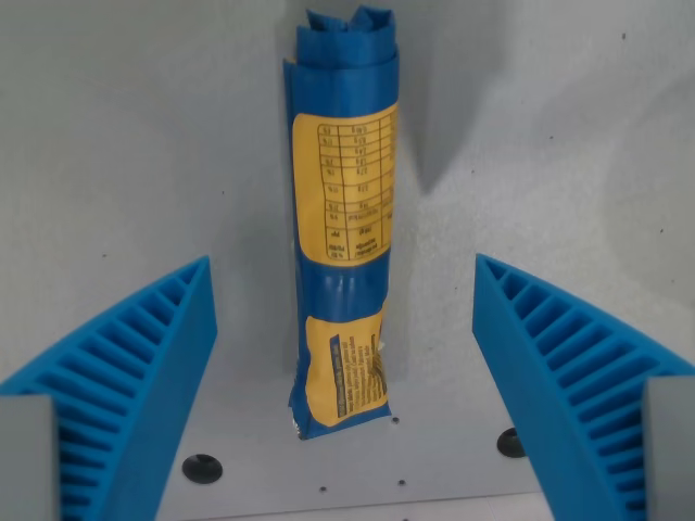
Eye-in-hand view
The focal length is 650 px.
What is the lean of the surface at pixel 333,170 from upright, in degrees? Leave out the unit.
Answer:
71
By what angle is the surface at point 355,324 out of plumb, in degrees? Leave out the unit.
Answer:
77
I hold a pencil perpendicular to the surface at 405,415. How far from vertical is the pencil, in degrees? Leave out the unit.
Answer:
0
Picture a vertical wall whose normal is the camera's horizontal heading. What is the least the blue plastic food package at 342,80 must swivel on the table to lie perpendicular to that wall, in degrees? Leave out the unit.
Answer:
2
